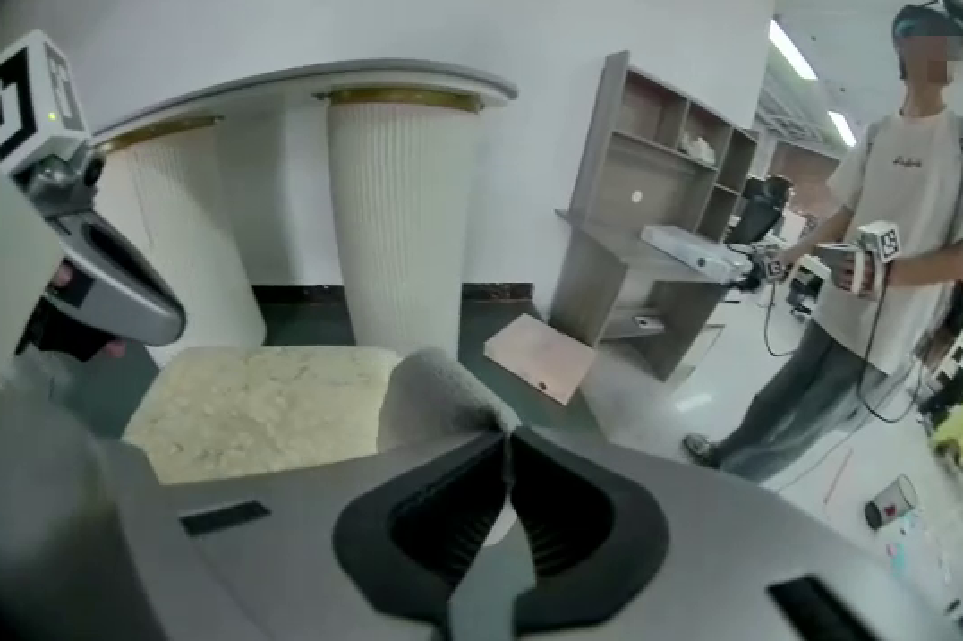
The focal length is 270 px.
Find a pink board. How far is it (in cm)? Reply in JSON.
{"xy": [539, 353], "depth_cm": 92.7}
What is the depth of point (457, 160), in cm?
44.7
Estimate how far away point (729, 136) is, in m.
0.956
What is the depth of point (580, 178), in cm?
102.4
